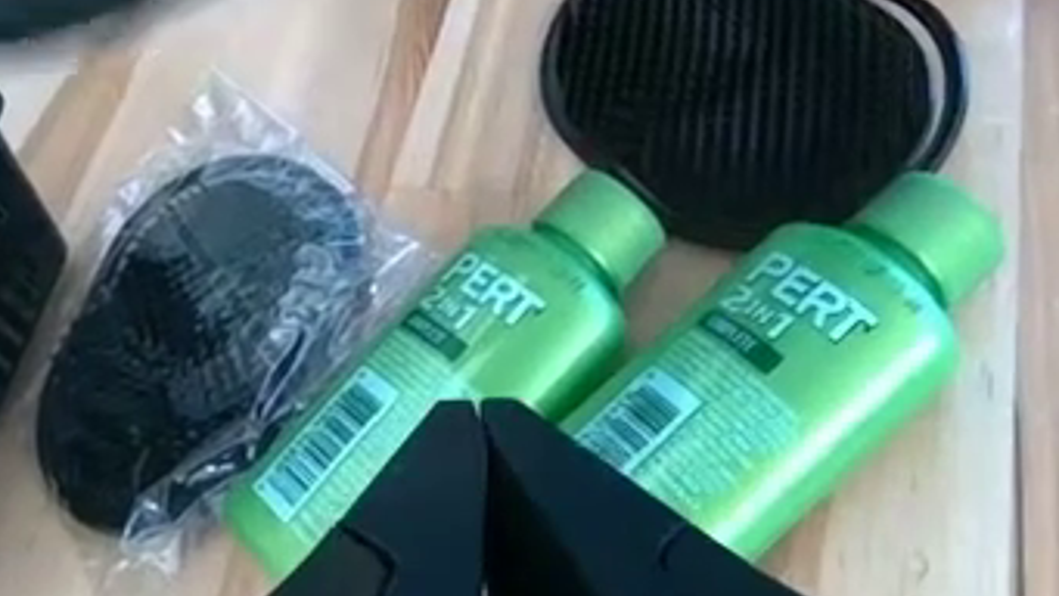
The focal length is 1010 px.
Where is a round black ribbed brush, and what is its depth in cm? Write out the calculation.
Location: (240, 246)
Endpoints: (77, 517), (309, 168)
Size in pixels = √((309 − 77)² + (517 − 168)²) = 419 px
Real size ≈ 9.4 cm
Depth = focal length × real size / size in pixels = 1010 × 9.4 / 419 = 22.7 cm
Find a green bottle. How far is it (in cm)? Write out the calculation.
Location: (510, 327)
Endpoints: (272, 573), (641, 204)
Size in pixels = √((641 − 272)² + (573 − 204)²) = 522 px
Real size ≈ 9.8 cm
Depth = focal length × real size / size in pixels = 1010 × 9.8 / 522 = 19.0 cm
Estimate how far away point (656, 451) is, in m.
0.161
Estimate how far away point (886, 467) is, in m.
0.172
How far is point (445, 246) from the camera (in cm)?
22.6
